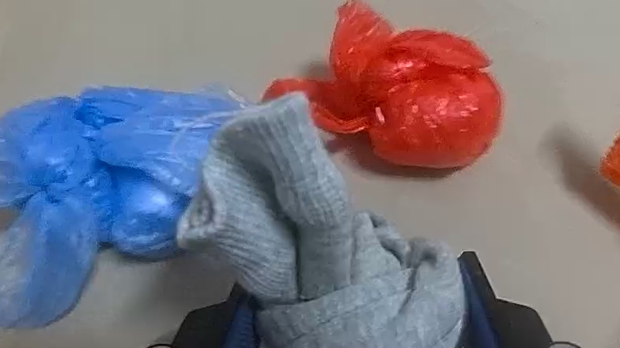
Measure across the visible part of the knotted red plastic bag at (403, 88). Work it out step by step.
Real size ≈ 7.1 cm
Edges: (330, 52), (496, 134)
Size in pixels = √((496 − 330)² + (134 − 52)²) = 185 px
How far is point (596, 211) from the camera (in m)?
0.185
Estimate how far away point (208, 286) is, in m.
0.146
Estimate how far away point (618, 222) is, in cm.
18.1
